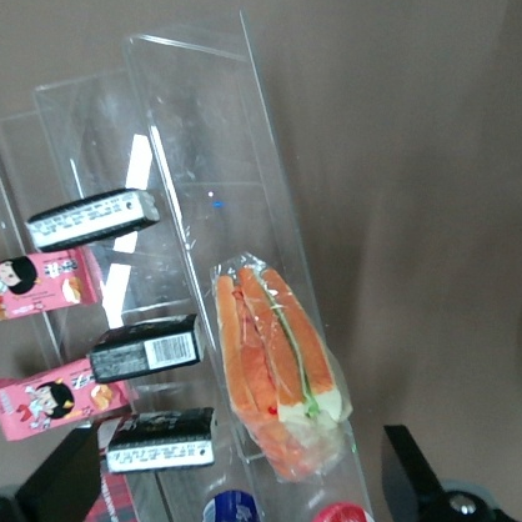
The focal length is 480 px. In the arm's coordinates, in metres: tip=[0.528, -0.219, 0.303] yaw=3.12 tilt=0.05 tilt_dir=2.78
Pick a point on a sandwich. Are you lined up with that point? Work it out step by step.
Sandwich: pixel (276, 372)
Going straight down, the gripper lands at: (248, 338)
Offset right in the image ≈ 0.013 m
Offset up in the image ≈ -0.011 m
Image right, in the arm's axes = (cos(yaw), sin(yaw)) = (cos(3.12), sin(3.12)) = (-1.000, 0.022)
Image up, in the arm's axes = (-sin(yaw), cos(yaw)) = (-0.022, -1.000)
Move = offset right * image right + offset up * image up = 0.013 * (-1.000, 0.022) + (-0.011) * (-0.022, -1.000) = (-0.013, 0.011) m
Goal = tip + move = (0.528, -0.219) + (-0.013, 0.011) = (0.515, -0.208) m
Length of the move = sqrt((-0.013)^2 + 0.011^2) = 0.017 m
Lined up (within 0.02 m)? 0.017 < 0.02, so yes
